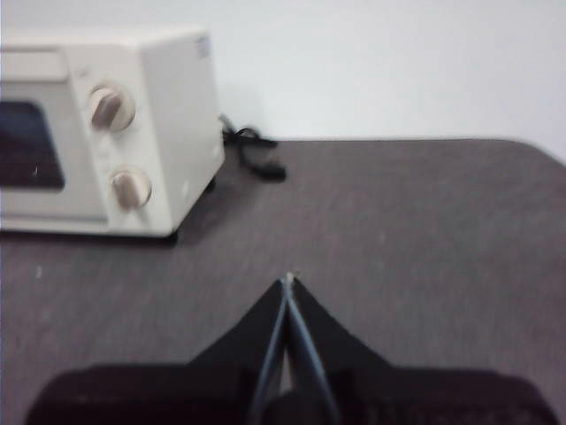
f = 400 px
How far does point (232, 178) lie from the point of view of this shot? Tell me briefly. 58.8 centimeters from the camera.
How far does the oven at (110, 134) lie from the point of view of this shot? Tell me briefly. 34.4 centimeters from the camera.
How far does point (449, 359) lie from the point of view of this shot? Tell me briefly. 28.9 centimeters from the camera.
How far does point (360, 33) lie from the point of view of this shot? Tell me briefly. 67.6 centimeters from the camera.
